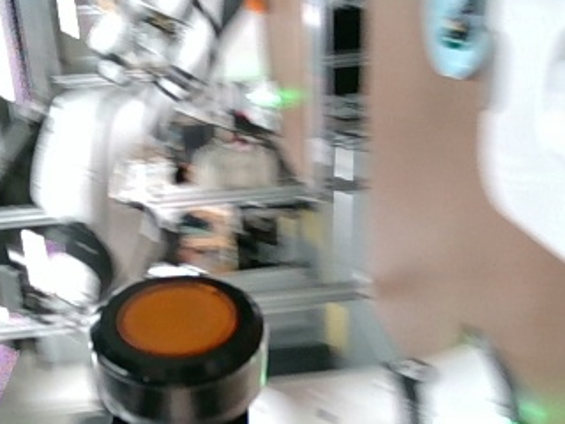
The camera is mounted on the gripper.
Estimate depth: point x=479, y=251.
104.1 centimetres

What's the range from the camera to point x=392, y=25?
134.1 centimetres

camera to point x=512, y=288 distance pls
93.9 centimetres

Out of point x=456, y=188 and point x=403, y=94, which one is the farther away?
point x=403, y=94

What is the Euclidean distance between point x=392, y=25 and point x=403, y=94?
13.9 centimetres

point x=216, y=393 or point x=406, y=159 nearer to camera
point x=216, y=393

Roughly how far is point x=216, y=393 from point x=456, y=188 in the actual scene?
102.3 centimetres

